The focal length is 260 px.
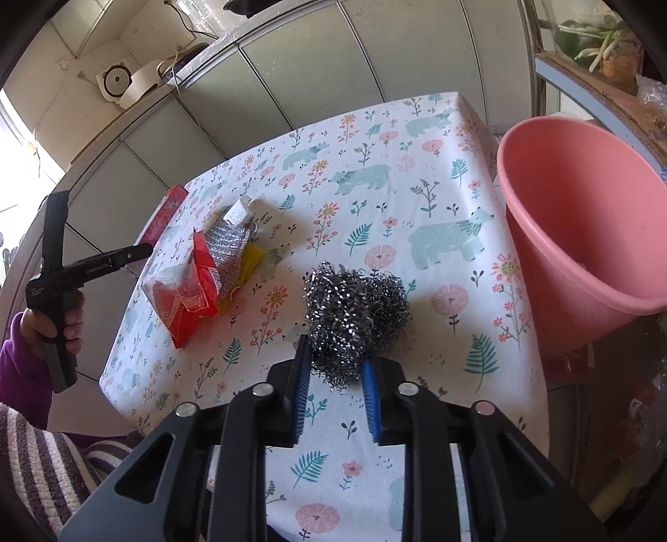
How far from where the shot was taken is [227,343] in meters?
0.199

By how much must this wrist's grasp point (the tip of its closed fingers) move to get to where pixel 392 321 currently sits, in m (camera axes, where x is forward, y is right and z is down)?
(0.003, 0.029, -0.012)

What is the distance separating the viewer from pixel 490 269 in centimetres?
13.4

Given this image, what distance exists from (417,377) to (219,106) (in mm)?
1169

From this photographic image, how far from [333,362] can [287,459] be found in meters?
0.079

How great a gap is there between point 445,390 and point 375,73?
97.3 cm

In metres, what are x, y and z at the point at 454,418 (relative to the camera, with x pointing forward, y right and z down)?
(0.066, 0.038, 0.046)

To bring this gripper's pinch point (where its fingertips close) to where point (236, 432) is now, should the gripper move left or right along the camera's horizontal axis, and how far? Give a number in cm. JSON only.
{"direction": "left", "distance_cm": 2.7}

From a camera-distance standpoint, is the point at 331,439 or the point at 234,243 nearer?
the point at 331,439

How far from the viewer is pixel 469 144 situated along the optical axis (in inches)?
7.63

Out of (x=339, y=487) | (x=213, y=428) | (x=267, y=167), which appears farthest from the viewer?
(x=267, y=167)

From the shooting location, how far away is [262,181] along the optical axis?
0.320 metres

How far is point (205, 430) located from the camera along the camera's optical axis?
0.061 meters

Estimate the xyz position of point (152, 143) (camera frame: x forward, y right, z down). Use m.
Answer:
(0.692, -0.688, -0.499)

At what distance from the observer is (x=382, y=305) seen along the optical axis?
0.421 ft

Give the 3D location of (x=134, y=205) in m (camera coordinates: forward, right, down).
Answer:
(0.646, -0.675, -0.236)

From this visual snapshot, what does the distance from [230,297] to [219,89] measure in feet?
3.304

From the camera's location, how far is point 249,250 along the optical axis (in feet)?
0.749

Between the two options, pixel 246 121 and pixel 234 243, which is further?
pixel 246 121

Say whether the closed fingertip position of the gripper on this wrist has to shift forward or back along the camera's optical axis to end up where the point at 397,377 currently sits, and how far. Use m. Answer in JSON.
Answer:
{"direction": "back", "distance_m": 0.042}

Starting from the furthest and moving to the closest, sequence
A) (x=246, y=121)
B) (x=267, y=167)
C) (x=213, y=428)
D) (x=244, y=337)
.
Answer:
1. (x=246, y=121)
2. (x=267, y=167)
3. (x=244, y=337)
4. (x=213, y=428)

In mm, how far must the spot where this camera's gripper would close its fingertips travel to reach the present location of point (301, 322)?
58

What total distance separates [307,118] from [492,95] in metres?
0.754

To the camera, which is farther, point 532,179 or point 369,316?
point 532,179

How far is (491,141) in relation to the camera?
0.945 ft

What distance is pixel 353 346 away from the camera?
10.9 cm

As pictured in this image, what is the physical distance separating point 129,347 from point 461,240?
0.417 meters
